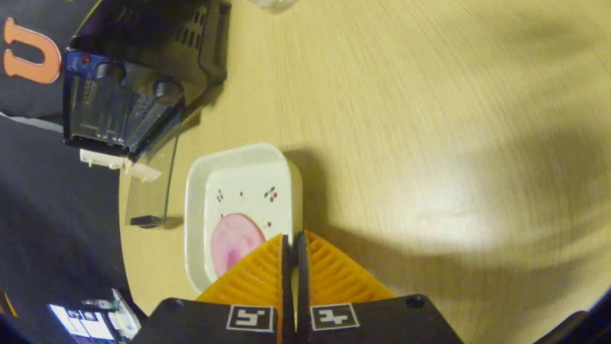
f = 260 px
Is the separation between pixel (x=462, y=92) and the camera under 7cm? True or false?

False

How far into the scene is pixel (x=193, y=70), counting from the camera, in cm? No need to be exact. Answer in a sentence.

I'd estimate 24cm.

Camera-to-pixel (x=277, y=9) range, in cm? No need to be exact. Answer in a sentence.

It's roughly 22cm from the lens.

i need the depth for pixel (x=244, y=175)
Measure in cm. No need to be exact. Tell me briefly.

About 20cm from the camera.

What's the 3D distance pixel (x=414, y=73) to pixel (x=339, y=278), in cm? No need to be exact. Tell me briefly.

About 14cm, straight-line.

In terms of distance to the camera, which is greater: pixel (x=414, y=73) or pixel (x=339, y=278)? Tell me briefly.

Looks like pixel (x=414, y=73).

